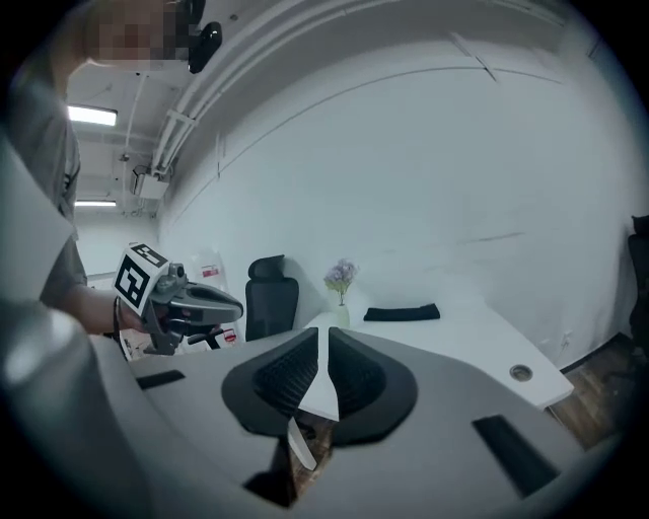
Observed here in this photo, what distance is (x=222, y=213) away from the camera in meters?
1.341

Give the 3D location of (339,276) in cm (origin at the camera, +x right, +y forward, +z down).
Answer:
(5.8, 64.1, 8.6)

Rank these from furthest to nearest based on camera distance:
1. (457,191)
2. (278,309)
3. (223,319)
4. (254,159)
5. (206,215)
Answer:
(206,215) → (254,159) → (278,309) → (457,191) → (223,319)

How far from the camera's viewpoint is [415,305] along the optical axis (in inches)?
27.34

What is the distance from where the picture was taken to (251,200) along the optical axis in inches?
44.24

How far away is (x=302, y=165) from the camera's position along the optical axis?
2.941 feet

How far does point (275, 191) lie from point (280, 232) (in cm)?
30.3

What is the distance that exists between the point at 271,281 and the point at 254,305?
24.8 cm

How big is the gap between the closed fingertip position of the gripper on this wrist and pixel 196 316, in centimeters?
18.5

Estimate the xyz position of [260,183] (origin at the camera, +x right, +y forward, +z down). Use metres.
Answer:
(-0.504, 1.072, -0.557)

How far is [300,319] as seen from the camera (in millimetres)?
1017

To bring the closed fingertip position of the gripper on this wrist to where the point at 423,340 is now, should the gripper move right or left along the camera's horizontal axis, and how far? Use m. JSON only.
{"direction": "right", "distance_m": 0.360}

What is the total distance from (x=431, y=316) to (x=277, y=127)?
157.7 centimetres

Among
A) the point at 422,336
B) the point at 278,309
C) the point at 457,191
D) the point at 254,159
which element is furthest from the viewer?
the point at 254,159

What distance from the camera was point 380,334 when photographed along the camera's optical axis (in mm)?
567

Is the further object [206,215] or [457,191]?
[206,215]

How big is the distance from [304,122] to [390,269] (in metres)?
1.105

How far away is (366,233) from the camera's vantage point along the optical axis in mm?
776

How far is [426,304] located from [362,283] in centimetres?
34.9

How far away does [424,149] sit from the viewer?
0.595m

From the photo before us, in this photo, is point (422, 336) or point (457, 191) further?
point (457, 191)

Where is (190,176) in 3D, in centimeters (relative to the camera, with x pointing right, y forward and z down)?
(-209.5, 176.1, -122.7)

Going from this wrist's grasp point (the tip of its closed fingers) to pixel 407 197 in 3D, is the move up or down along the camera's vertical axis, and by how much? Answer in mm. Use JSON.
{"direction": "up", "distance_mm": 339}

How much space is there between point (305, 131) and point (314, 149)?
183mm

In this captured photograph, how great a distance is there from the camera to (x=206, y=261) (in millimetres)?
1277

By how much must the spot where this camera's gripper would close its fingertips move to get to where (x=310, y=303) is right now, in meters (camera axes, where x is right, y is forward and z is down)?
(-0.088, 0.862, 0.257)
